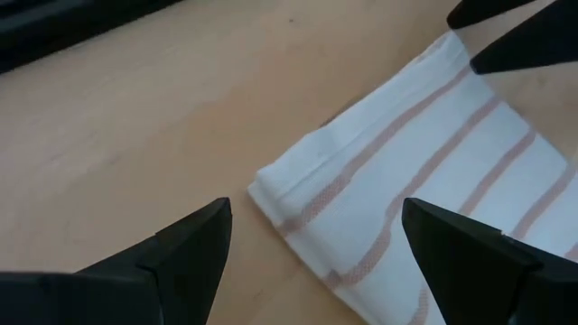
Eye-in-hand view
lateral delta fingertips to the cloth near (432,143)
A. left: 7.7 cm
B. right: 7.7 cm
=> B
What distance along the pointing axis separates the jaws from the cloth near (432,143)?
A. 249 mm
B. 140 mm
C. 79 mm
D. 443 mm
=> C
